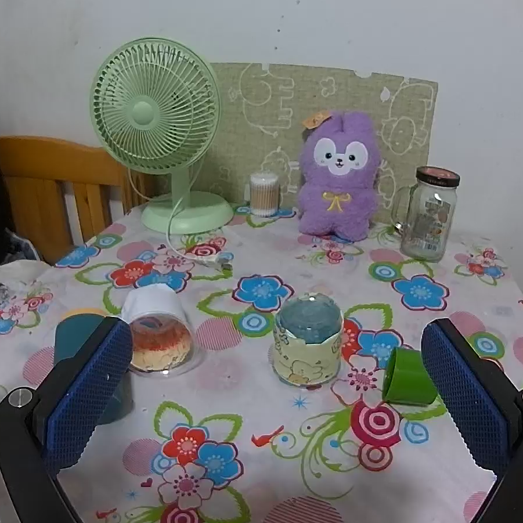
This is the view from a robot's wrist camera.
**Measure longest side of the purple plush toy.**
22 cm

**Would you mind estimating how wide the purple plush toy is?**
13 cm

**How far does the camera sit from the purple plush toy?**
59 cm

**How far apart, point to point, are the small green plastic cup near x=406, y=385 and the green desk fan near x=155, y=101?**
48 cm

